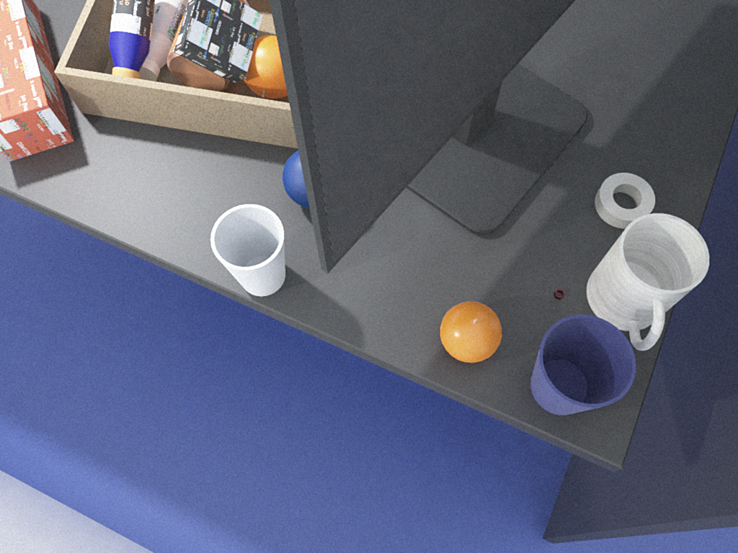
Input: Does the box located at 219,36 sit beyond the 130 centimetres mark from the camera?
Output: No
Input: For point 233,530 and point 245,73, how much farther from the camera is the first?
Output: 54.9 centimetres
Input: How far away from the viewer does the cup located at 251,247 sit?
Output: 73.8 centimetres
Input: Give an estimate of the distance between the cup located at 251,247 and point 469,249.
Output: 23.8 centimetres
